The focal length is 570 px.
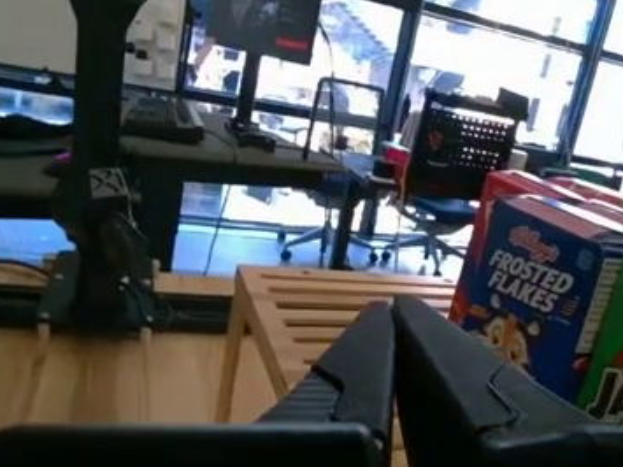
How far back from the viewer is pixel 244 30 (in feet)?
4.655

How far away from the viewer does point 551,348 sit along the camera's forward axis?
0.236 meters

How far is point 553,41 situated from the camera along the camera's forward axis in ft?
13.089

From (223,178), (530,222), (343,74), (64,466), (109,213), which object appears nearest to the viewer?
(64,466)

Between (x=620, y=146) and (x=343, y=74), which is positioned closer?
(x=343, y=74)

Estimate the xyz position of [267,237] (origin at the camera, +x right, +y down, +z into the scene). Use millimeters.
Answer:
(-265, 25, 3558)

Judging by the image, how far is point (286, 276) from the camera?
18.57 inches

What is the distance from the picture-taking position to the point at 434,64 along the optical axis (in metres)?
3.833

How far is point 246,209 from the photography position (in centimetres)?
355.1

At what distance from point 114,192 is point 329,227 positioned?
2.842m

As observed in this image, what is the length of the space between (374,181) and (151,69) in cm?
150.6

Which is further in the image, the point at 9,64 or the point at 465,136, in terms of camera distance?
the point at 9,64

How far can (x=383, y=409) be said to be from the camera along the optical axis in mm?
63

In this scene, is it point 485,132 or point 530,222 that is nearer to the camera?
point 530,222

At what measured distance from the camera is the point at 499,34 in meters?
3.879

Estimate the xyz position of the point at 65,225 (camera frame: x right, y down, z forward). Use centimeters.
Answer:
(-26.2, -0.9, 62.2)

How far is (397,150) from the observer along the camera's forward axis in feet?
8.499

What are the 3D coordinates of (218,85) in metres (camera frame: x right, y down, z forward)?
(-0.524, -0.844, 3.244)

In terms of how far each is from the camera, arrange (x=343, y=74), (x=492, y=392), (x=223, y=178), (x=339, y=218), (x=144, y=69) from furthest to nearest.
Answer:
(x=343, y=74), (x=144, y=69), (x=339, y=218), (x=223, y=178), (x=492, y=392)

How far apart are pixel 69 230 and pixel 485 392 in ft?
2.055

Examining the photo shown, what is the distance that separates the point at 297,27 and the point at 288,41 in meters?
0.042

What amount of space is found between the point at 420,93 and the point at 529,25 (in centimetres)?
206.4

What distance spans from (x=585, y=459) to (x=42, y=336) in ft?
2.220
